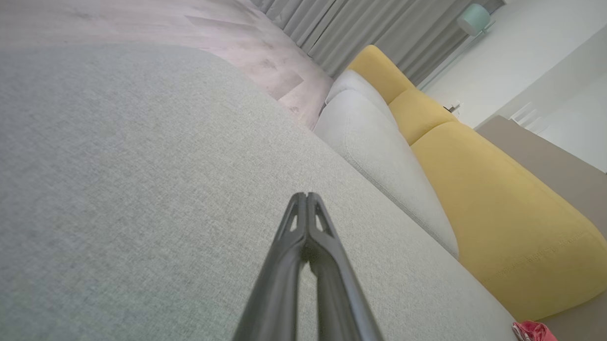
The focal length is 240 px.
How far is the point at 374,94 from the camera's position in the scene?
218.7 centimetres

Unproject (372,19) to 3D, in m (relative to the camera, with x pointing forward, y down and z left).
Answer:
(3.200, -1.975, -0.899)

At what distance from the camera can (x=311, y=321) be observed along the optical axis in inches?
7.05

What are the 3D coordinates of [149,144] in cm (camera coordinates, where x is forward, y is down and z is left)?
(19.4, -2.1, 12.4)

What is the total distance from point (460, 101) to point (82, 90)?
2.617m

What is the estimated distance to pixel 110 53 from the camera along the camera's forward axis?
24.8 cm

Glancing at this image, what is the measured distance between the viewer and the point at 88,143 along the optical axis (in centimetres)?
16.2

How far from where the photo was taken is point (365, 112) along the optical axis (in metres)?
1.155

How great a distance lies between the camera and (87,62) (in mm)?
216

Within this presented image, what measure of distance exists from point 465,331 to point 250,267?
1.092 feet

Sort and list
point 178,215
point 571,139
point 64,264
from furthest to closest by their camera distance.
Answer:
point 571,139, point 178,215, point 64,264

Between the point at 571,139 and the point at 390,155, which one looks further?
the point at 571,139

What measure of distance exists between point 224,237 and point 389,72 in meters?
2.878

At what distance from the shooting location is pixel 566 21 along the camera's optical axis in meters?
1.669

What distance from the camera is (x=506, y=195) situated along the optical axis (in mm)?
833

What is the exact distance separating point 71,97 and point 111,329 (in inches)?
6.75

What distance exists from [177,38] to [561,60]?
2.298 m

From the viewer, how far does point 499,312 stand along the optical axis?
474 millimetres

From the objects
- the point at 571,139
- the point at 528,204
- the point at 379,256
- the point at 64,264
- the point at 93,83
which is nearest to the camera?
the point at 64,264

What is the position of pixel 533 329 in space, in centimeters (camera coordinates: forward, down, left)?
(43.0, 31.5, -45.6)

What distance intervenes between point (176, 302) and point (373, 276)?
20.1 centimetres

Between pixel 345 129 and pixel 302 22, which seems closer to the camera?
pixel 345 129

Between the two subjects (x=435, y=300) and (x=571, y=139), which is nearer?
(x=435, y=300)
